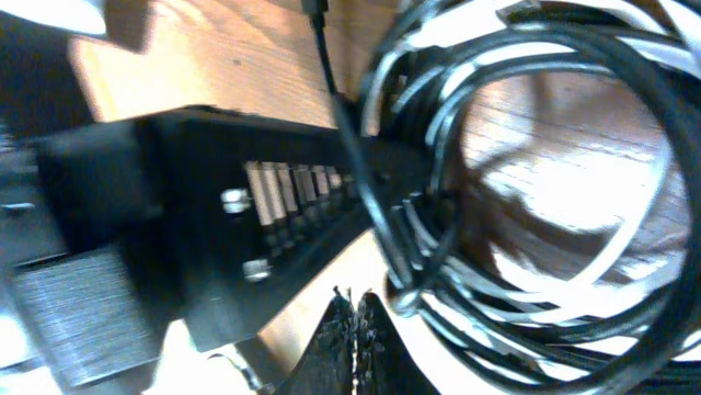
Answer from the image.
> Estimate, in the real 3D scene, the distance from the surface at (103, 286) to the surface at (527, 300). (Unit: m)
0.123m.
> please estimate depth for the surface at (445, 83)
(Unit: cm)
11.4cm.
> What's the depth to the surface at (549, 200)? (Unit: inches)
4.3in.
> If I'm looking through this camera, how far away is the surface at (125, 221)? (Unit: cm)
6.8cm.
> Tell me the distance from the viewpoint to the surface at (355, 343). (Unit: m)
0.072m.
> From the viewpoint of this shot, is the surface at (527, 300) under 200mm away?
Yes.
